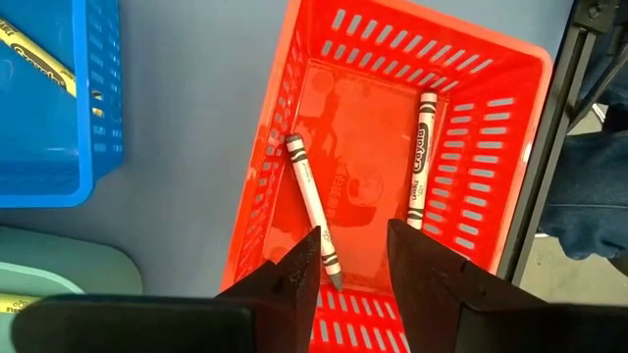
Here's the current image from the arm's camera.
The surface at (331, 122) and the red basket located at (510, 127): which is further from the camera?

That's the surface at (331, 122).

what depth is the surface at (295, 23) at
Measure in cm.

Roughly 12 centimetres.

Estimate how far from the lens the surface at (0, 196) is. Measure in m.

That's 0.11 metres.

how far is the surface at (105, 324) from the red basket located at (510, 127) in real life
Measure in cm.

16 centimetres

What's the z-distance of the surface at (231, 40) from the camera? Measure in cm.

The surface at (231, 40) sits about 17 centimetres away.

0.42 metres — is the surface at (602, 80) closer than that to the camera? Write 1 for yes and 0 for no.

1

